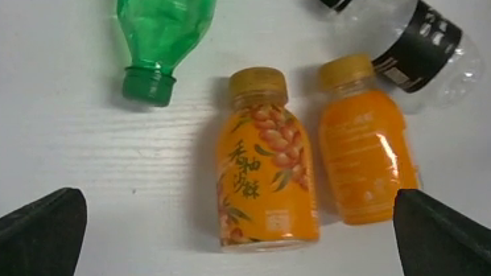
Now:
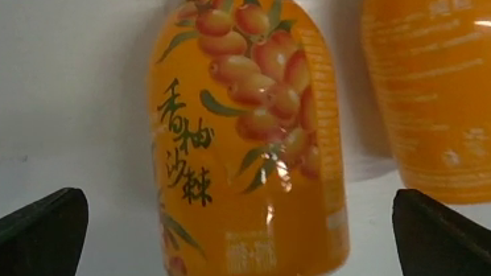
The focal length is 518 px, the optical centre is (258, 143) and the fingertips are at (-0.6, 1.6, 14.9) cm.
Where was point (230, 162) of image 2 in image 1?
[268, 177]
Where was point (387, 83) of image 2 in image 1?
[333, 159]
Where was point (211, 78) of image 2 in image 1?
[259, 139]
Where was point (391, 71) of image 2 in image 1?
[336, 152]
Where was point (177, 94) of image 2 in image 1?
[242, 146]
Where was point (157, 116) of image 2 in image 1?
[227, 159]
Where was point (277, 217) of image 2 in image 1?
[290, 204]
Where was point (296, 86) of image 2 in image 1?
[297, 146]
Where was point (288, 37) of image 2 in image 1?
[293, 125]
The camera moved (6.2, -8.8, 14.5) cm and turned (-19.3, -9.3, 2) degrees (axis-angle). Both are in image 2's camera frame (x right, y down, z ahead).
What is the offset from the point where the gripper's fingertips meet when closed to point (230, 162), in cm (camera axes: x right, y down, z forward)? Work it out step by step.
Same point in image 1: (268, 177)
Lens distortion: small
With the camera's turn undone = (268, 177) rotated by (19.3, 9.3, -2) degrees = (354, -4)
Disparity in y = -4 - 162 = -166 px
Pixels from centre = -4 - 143 = -147 px
Depth = (focal length * move down - pixels from centre * move ahead) / disparity = (518 * (-8.8) - (-147) * 14.5) / (-166) = (-4558.4 - (-2131.5)) / (-166) = -2426.9 / (-166) = 14.6 cm
Right of the camera = (x - centre x) * depth / focal length = (230 - 258) * 14.6 / 518 = -0.8 cm
Down from the camera = (y - centre y) * depth / focal length = (162 - 143) * 14.6 / 518 = 0.5 cm
From the fingertips = (right, down, depth) - fingertips = (-0.8, 0.5, 14.6) - (-0.6, 1.6, 14.9) = (-0.2, -1.1, -0.3) cm
If I closed now, would that point be between the fingertips? maybe
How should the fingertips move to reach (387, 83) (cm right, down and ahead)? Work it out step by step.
Same point in image 1: (333, 159)
Lens distortion: small
With the camera's turn undone = (333, 159) rotated by (19.3, 9.3, -2) degrees = (426, -29)
Disparity in y = -29 - 83 = -112 px
Pixels from centre = -29 - 143 = -172 px
Depth = (focal length * move down - pixels from centre * move ahead) / disparity = (518 * (-8.8) - (-172) * 14.5) / (-112) = (-4558.4 - (-2494)) / (-112) = -2064.4 / (-112) = 18.4 cm
Right of the camera = (x - centre x) * depth / focal length = (387 - 258) * 18.4 / 518 = 4.6 cm
Down from the camera = (y - centre y) * depth / focal length = (83 - 143) * 18.4 / 518 = -2.1 cm
From the fingertips = (right, down, depth) - fingertips = (4.6, -2.1, 18.4) - (-0.6, 1.6, 14.9) = (5.2, -3.7, 3.5) cm
If I closed now, would that point be between the fingertips? no
